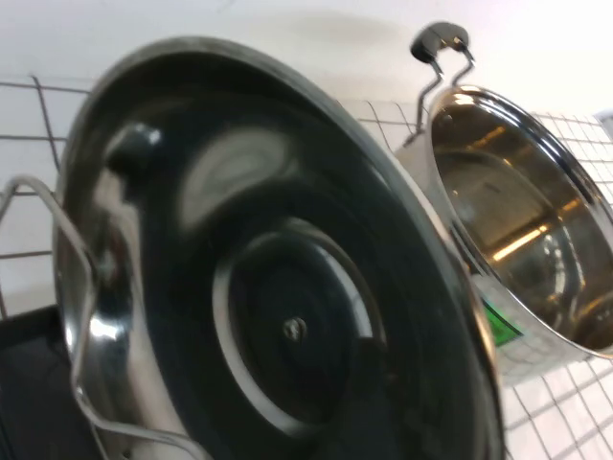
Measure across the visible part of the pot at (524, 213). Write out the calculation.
Physical size ≈ 24.5 cm
Edge pixels: (429, 28), (586, 357)
Apparent size = √((586 - 429)² + (357 - 28)²) = 365 px
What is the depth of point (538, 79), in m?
0.778
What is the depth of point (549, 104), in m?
0.889
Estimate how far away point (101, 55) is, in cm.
43.0
